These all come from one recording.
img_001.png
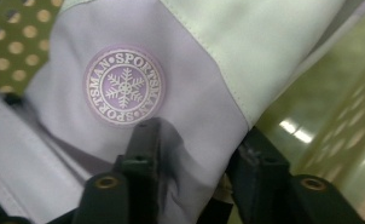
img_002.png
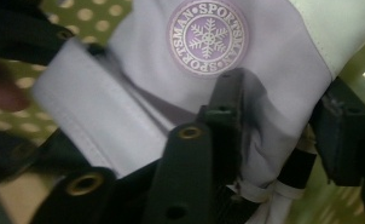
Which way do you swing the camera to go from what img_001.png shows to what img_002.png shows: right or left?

left

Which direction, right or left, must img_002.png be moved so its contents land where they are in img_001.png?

left

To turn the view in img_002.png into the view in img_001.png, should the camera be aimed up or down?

up

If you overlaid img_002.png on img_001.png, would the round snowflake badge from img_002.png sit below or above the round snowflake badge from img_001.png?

above

